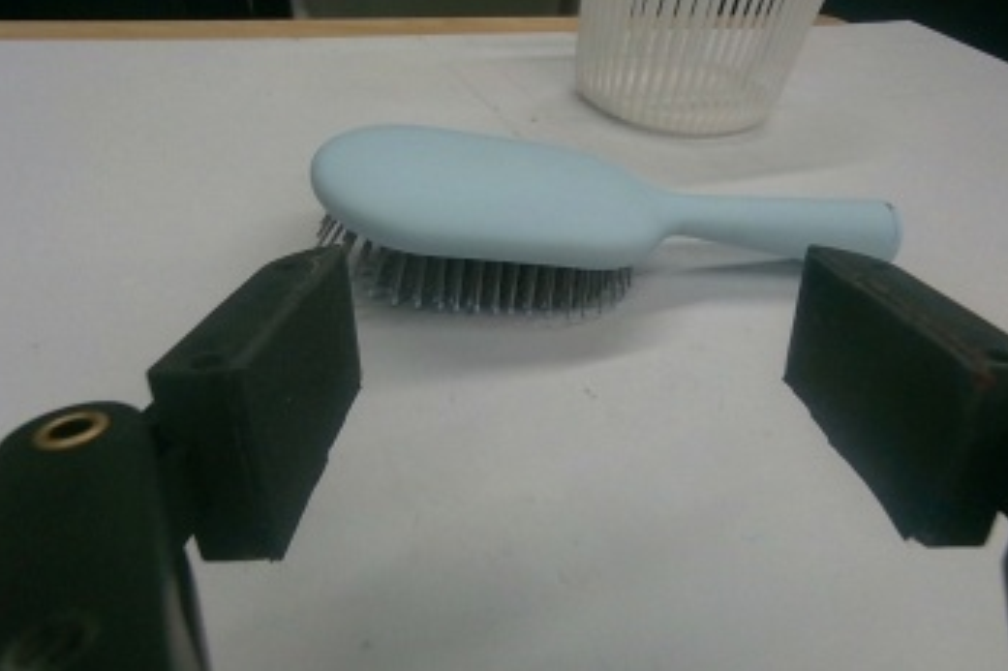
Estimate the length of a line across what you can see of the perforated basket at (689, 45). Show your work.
True size: about 11.9 cm
Edges: (576, 56), (794, 56)
Size in the image = 794 - 576 = 218 px
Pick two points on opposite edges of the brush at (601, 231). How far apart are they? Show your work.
True size: about 5.4 cm
Edges: (592, 307), (610, 163)
Size in the image = sqrt((610 - 592)^2 + (307 - 163)^2) = 145 px
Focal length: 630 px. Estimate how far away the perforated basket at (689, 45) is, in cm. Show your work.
Depth = focal length * true size / size in the image = 630 * 11.9 / 218 = 34.4 cm
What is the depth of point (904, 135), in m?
0.412
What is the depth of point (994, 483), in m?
0.077
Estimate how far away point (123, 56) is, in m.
0.328
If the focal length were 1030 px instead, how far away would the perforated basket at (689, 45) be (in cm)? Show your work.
Depth = focal length * true size / size in the image = 1030 * 11.9 / 218 = 56.2 cm
